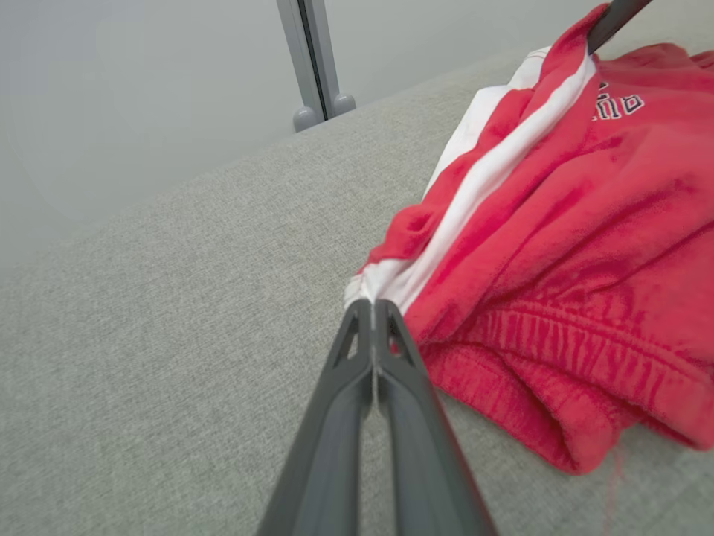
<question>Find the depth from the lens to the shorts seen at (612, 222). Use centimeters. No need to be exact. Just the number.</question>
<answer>10</answer>
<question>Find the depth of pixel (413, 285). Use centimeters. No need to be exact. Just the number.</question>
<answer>12</answer>
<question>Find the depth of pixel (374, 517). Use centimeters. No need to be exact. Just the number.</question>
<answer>11</answer>
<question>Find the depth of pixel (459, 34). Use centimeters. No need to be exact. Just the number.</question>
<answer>65</answer>
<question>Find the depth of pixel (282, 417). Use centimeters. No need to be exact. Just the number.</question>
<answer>13</answer>
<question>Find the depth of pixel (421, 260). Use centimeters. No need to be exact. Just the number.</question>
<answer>12</answer>
